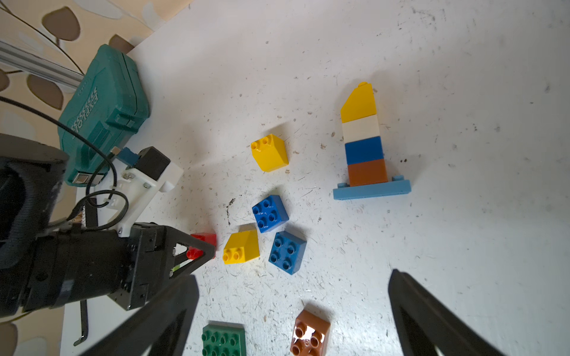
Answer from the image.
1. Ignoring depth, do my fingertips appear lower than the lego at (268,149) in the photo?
Yes.
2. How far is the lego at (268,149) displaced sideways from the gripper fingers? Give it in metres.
0.027 meters left.
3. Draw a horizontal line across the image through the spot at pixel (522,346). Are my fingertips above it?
Yes.
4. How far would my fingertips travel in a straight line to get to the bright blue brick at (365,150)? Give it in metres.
0.131 meters.
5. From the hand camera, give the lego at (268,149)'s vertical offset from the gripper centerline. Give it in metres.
0.009 meters up.
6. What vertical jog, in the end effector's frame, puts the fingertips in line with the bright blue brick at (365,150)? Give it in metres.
0.025 meters up.
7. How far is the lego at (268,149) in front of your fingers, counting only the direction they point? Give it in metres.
0.157 meters.
